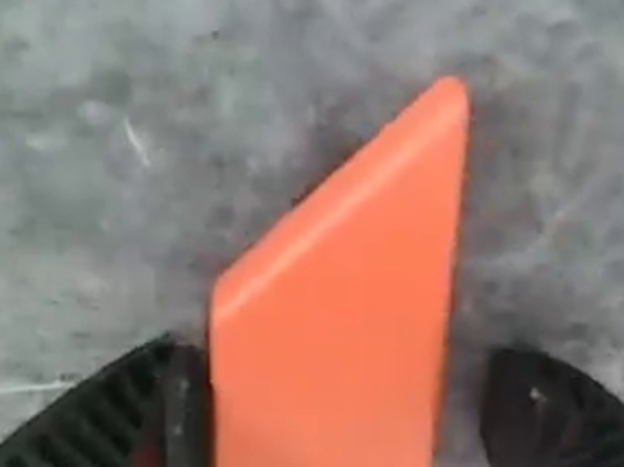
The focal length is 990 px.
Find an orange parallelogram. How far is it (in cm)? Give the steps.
Location: (337, 356)
Edges: (210, 351), (442, 375)
Size in the image = √((442 − 210)² + (375 − 351)²) = 233 px
Actual size ≈ 2.5 cm
Distance = focal length × actual size / size in the image = 990 × 2.5 / 233 = 10.6 cm
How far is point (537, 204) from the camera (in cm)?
10.2
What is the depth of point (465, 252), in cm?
10.4
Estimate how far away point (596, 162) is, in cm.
10.0
